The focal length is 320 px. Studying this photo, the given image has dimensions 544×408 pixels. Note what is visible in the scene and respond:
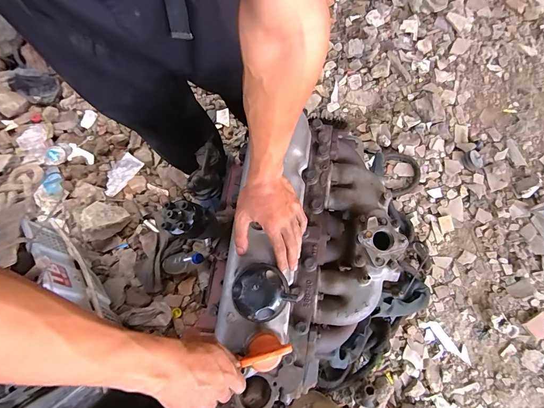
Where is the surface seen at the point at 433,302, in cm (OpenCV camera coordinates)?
(56.4, 34.5, 104.8)

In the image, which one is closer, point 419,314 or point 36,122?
point 419,314

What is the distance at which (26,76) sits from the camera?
142.6 cm

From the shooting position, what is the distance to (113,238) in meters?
1.25

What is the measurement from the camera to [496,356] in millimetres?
971

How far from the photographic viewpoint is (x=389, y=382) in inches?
38.20

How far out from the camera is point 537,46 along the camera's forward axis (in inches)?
53.48

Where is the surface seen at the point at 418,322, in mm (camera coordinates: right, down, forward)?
(497, 400, 1020)

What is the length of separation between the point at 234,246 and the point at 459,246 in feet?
3.16

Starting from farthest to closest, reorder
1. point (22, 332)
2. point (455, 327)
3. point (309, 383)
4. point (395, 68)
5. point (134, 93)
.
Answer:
point (395, 68), point (455, 327), point (134, 93), point (309, 383), point (22, 332)

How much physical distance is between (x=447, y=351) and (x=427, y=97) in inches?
39.53

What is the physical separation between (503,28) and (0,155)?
2.25 meters

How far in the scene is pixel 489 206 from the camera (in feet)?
3.73

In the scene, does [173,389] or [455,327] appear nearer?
[173,389]

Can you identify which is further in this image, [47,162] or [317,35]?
[47,162]

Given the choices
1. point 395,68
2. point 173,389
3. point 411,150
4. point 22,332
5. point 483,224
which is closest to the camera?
point 22,332

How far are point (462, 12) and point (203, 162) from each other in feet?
4.95

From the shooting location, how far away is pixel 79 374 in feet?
0.93

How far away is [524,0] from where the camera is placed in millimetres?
1447

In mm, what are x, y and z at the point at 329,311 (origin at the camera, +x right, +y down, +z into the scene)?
(108, 199, 575)

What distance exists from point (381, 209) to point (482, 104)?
110.6 centimetres

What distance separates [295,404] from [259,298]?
67.4 centimetres

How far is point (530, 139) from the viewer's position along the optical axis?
1221 millimetres
